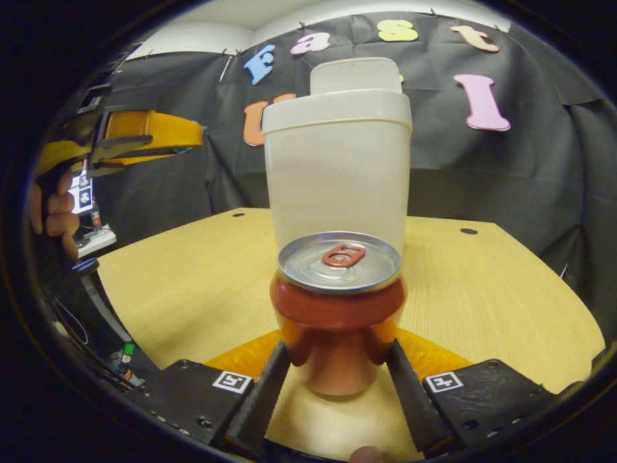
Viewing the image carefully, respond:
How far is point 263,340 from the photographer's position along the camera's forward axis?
118 mm

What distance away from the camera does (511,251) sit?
0.312 metres

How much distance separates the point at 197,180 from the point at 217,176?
0.130 meters

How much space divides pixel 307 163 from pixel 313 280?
21.5 centimetres

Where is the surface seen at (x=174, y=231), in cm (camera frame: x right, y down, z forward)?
(-57.1, -0.5, 75.5)

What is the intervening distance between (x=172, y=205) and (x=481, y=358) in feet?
4.510

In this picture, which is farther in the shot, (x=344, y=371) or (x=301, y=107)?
(x=301, y=107)

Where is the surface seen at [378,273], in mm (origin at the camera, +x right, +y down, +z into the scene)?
(28, 19, 80)

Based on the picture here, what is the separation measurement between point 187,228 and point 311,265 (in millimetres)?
853

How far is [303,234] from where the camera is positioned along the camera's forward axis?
30.1cm

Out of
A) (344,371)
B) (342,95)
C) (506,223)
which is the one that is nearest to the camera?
(344,371)

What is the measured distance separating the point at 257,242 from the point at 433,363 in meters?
0.492

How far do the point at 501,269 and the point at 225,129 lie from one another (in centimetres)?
140.4

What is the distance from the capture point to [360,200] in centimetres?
25.0

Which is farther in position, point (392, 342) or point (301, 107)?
point (301, 107)

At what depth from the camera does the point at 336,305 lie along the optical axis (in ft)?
0.245

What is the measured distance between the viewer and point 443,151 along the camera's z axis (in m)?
0.560

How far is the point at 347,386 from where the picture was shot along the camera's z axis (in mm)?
97

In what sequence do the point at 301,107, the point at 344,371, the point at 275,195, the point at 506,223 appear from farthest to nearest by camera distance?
the point at 506,223, the point at 275,195, the point at 301,107, the point at 344,371

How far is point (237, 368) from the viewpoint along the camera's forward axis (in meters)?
0.083

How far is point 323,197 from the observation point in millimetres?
267

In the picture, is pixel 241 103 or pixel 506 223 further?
pixel 241 103

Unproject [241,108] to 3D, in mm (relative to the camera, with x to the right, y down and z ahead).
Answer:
(-424, -804, 983)
